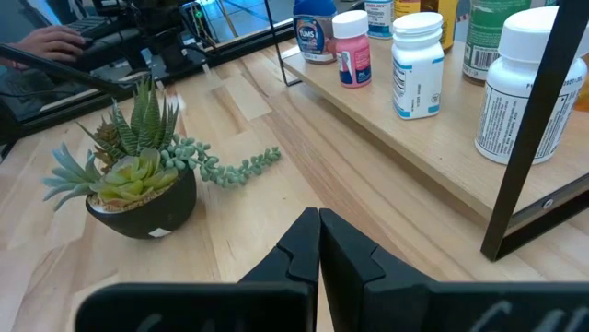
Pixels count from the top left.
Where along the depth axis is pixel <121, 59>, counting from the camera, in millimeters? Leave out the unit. 996
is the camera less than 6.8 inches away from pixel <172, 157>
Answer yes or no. no
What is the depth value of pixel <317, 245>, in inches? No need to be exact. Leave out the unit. 3
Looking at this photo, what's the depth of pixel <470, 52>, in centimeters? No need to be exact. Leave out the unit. 30
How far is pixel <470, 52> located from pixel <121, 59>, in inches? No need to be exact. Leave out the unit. 42
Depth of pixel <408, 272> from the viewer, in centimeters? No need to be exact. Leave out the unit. 6
